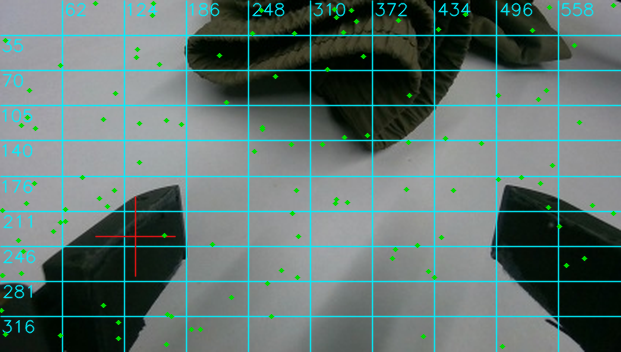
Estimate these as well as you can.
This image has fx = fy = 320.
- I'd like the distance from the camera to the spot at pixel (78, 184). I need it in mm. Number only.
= 131
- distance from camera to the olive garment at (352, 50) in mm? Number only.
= 119
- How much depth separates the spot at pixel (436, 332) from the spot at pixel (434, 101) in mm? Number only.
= 33
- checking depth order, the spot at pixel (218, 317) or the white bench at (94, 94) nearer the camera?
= spot at pixel (218, 317)
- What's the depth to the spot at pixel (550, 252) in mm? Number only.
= 71
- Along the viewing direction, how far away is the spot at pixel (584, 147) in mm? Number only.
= 208
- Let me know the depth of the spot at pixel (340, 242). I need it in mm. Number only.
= 138
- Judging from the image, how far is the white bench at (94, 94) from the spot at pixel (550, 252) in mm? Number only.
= 195
